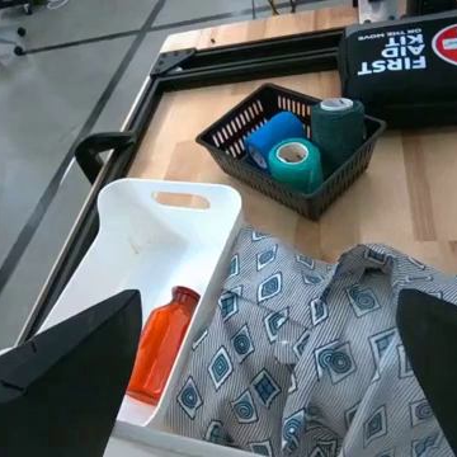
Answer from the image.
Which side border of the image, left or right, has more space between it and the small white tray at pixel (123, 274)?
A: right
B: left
A: right
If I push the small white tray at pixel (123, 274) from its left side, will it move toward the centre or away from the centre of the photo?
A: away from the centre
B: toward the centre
B: toward the centre
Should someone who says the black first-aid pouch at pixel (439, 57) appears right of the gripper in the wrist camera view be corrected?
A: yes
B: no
B: no
